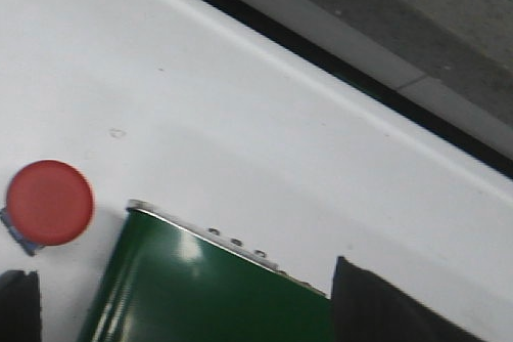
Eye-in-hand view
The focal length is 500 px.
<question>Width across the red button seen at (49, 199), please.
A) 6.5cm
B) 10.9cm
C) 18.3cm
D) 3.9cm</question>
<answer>D</answer>
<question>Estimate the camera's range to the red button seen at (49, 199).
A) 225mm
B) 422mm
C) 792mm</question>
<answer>A</answer>
